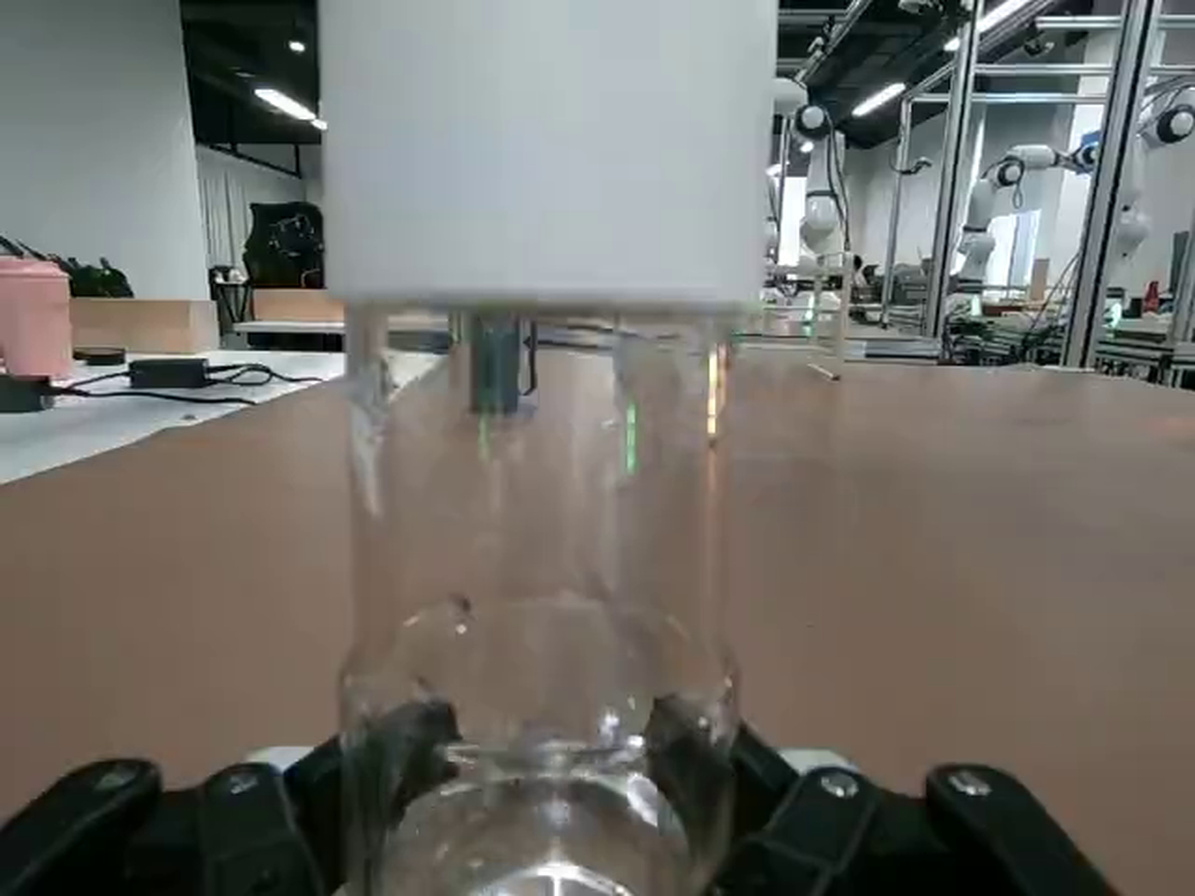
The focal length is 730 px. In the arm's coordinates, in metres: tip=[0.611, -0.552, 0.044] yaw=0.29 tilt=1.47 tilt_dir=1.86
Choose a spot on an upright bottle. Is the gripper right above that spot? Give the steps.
Upright bottle: at (536, 633)
Spot straight below the gripper: (563, 871)
Offset right in the picture ≈ 0.001 m
Offset up in the picture ≈ -0.058 m (measured in the arm's xy plane; from this camera angle, the point appears above the landing spot)
Picture right, in the arm's axes = (cos(yaw), sin(yaw)) = (cos(0.29), sin(0.29)) = (0.958, 0.286)
Picture up, in the arm's axes = (-sin(yaw), cos(yaw)) = (-0.286, 0.958)
Move = offset right × picture right + offset up × picture up = 0.001 × (0.958, 0.286) + (-0.058) × (-0.286, 0.958) = (0.018, -0.055) m
Target = tip + move = (0.611, -0.552) + (0.018, -0.055) = (0.629, -0.607) m
Length of the move = √(0.018² + (-0.055)²) = 0.058 m
Lined up (within 0.02 m)? 0.058 ≥ 0.02, so no
